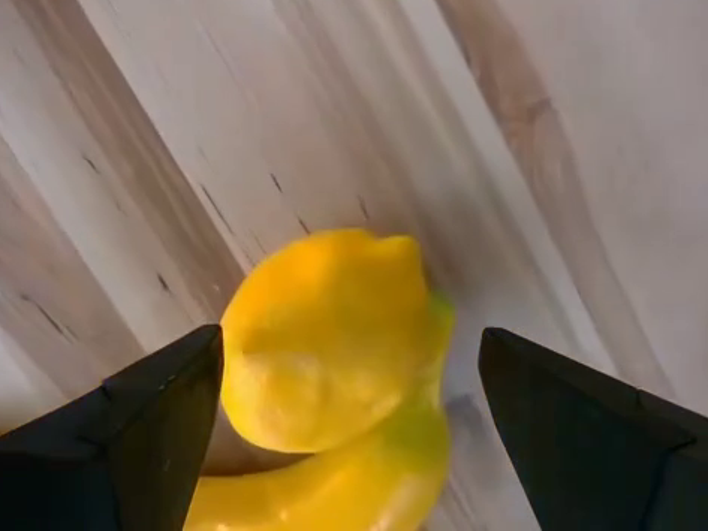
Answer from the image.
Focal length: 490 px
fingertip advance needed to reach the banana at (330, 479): 12 millimetres
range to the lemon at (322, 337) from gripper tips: 10 millimetres
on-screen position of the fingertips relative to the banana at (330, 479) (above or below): above
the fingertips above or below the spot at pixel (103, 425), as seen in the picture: above
